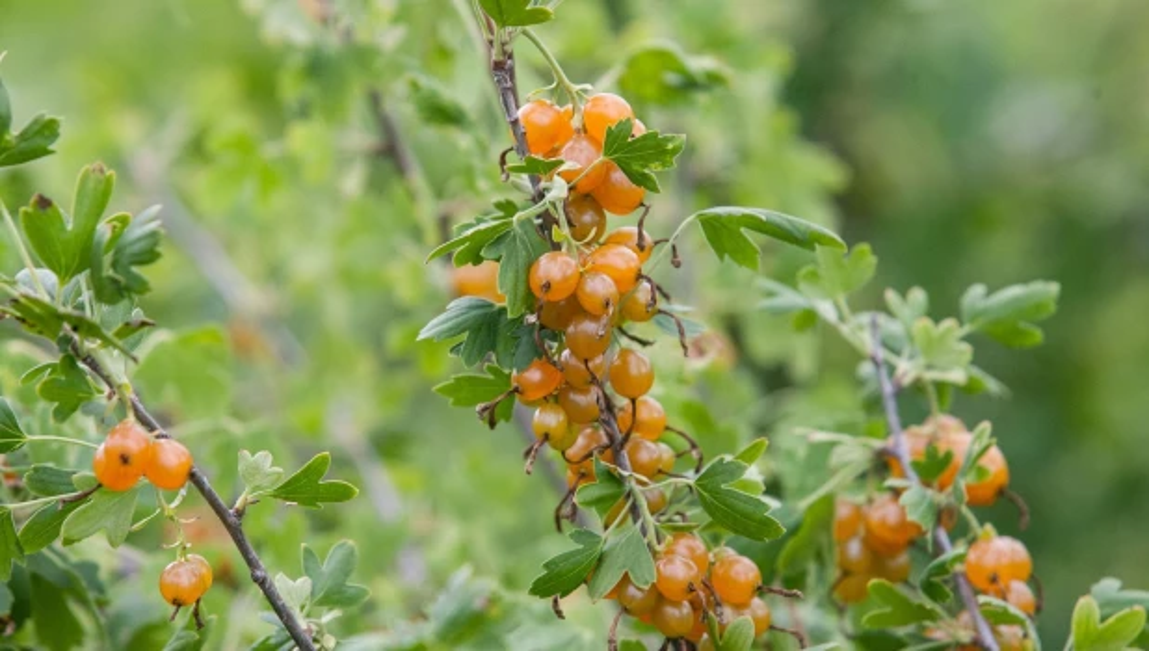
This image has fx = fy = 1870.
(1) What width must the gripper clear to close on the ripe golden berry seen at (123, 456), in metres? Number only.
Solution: 0.008
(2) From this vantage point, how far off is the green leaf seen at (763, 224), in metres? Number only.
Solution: 0.318
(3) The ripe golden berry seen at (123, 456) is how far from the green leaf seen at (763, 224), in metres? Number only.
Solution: 0.113
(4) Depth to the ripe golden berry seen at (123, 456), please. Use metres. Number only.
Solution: 0.297
